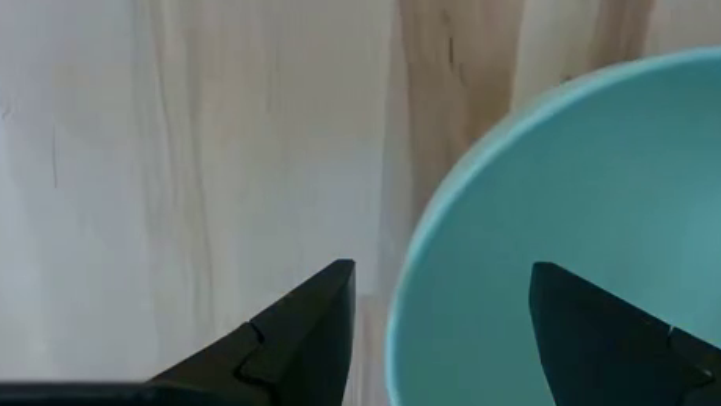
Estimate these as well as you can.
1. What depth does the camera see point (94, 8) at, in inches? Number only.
6.8
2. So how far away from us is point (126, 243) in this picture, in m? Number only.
0.202
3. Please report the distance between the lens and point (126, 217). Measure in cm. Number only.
19.8
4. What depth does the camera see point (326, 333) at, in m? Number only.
0.079
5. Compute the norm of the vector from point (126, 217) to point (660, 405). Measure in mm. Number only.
187
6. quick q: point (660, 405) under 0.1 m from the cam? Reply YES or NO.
YES
